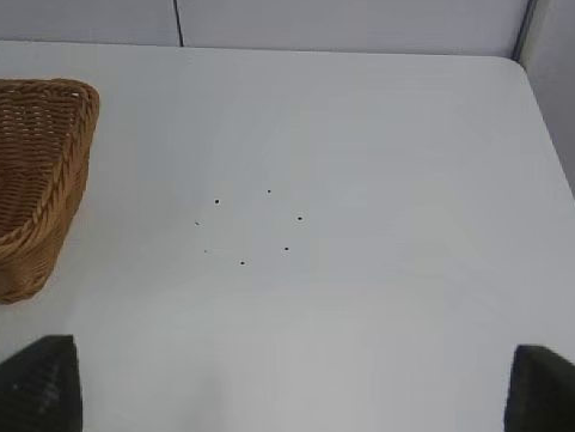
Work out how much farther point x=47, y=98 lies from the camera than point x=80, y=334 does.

Along the optical axis, point x=47, y=98 is offset behind point x=80, y=334 by 8.4 cm.

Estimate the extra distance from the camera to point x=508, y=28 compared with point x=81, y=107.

The distance from the camera to point x=508, y=28 exceeds that to point x=81, y=107 by 20.3 cm.

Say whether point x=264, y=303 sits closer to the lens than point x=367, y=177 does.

yep

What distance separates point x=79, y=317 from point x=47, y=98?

Between point x=79, y=317 and point x=47, y=98, the distance is 19.0 cm.

